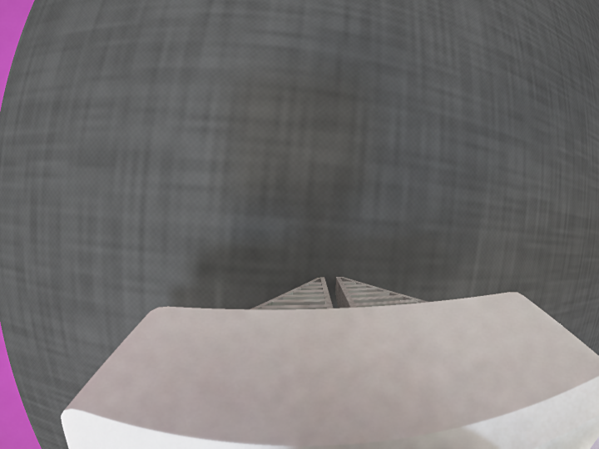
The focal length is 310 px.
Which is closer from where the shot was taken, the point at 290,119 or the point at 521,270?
the point at 290,119

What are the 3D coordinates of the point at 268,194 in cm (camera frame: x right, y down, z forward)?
(-1.3, -1.2, 12.4)

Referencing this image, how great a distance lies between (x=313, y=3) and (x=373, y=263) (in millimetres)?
126

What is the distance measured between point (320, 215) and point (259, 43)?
3.19 inches

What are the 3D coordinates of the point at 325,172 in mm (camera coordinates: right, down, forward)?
(11, -22, 126)

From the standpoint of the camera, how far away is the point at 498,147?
13.7 cm

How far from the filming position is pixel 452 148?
0.438ft

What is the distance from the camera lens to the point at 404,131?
12.9 centimetres

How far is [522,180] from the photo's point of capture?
141 millimetres

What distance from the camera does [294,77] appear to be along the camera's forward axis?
0.12 metres

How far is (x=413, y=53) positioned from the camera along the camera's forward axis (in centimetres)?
12.7

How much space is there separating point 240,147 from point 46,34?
13.4 centimetres

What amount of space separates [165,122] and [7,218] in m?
0.10

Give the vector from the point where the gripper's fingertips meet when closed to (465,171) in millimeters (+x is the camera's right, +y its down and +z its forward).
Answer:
(70, -52, 9)

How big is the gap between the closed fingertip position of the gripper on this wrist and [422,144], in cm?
7.7

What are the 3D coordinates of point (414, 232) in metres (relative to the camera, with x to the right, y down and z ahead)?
(0.053, 0.004, 0.134)

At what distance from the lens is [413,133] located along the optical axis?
130 mm

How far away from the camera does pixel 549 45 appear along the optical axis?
139mm

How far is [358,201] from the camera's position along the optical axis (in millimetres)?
129

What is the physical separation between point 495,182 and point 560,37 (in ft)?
0.51

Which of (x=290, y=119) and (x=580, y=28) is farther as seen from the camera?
(x=580, y=28)

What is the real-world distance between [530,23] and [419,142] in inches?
5.76
